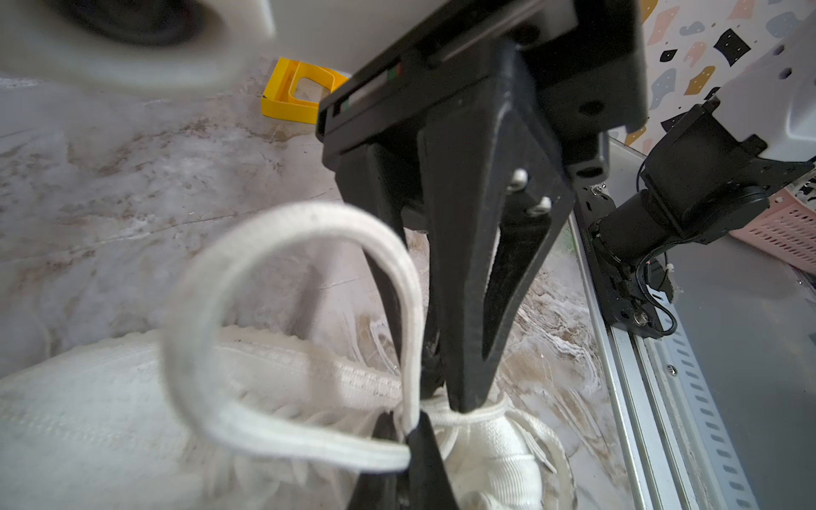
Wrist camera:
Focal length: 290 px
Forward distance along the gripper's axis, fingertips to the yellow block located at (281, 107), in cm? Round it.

22 cm

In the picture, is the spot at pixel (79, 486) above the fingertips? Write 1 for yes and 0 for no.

0

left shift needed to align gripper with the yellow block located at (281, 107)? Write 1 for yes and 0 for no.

1

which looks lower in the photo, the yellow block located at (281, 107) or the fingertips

the fingertips

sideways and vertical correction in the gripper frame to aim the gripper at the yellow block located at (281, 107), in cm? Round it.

left 11 cm, then up 9 cm

